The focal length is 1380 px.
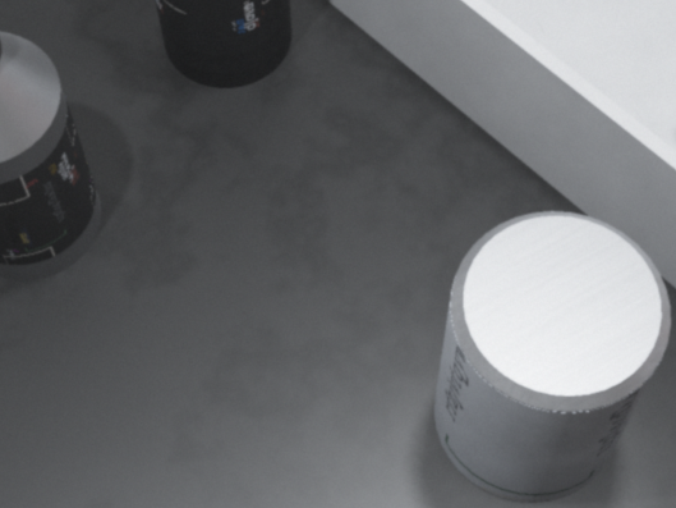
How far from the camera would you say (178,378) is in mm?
567

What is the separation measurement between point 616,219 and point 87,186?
0.730ft

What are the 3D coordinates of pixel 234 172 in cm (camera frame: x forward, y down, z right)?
(61.1, -3.6, -4.6)

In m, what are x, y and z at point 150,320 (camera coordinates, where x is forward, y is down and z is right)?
(0.579, 0.028, -0.079)

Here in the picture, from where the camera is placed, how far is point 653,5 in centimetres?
64.7

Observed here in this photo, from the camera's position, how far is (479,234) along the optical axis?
596 millimetres

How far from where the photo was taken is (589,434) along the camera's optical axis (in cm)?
47.2

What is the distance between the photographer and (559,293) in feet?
1.515

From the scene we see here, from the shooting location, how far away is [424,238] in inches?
23.45

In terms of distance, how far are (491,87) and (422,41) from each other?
1.62 inches

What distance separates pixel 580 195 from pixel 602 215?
13 millimetres

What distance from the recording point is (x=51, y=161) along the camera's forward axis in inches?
20.70

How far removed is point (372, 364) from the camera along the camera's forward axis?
1.868 ft
